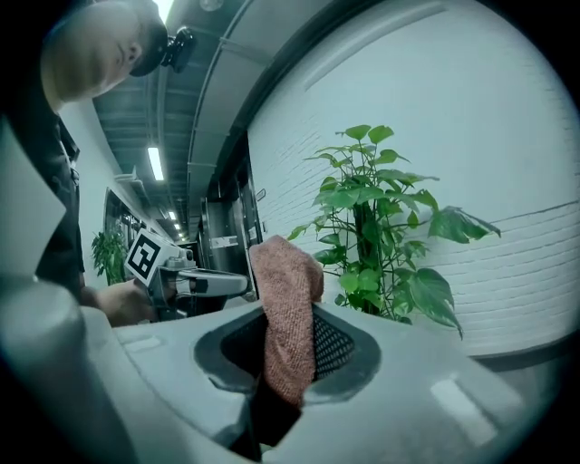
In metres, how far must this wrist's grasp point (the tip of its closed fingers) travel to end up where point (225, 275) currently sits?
0.120

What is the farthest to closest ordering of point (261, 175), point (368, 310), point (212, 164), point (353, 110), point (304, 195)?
point (212, 164) → point (261, 175) → point (304, 195) → point (353, 110) → point (368, 310)

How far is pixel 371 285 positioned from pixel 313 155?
3.760 ft

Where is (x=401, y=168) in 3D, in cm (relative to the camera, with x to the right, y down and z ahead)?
(66.6, -38.3, 65.2)

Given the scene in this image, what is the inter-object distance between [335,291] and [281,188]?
3.955 ft

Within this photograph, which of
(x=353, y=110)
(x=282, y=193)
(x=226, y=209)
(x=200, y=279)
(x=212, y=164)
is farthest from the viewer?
(x=226, y=209)

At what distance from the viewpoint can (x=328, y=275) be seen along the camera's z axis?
1.167 metres

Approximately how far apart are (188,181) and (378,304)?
160.91 inches

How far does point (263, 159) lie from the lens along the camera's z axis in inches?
69.66

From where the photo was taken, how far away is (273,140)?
5.146 feet

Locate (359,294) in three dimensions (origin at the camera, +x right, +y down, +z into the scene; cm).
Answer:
(27.0, 25.2, 47.9)

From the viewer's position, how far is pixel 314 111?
104.6 centimetres

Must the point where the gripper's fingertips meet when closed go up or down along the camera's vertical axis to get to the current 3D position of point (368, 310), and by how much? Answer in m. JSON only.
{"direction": "down", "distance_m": 0.321}

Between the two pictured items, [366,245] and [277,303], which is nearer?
[277,303]

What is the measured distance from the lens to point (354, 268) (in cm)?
53.2

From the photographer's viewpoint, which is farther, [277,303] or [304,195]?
[304,195]

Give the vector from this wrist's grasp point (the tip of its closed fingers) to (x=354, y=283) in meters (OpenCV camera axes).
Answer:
(0.214, 0.116, 0.298)

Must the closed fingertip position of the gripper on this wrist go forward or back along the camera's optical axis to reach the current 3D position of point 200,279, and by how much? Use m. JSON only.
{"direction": "forward", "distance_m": 0.058}

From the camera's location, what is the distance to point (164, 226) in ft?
13.459

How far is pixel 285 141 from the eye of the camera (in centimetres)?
140.3

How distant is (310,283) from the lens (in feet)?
0.293

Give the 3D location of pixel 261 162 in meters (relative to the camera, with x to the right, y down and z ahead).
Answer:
(-0.422, -0.981, 1.810)

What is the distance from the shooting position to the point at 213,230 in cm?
308.3

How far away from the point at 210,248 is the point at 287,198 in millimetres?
2488

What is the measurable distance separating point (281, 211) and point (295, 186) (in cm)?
35.4

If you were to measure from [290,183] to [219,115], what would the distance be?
5.143ft

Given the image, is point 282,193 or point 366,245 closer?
point 366,245
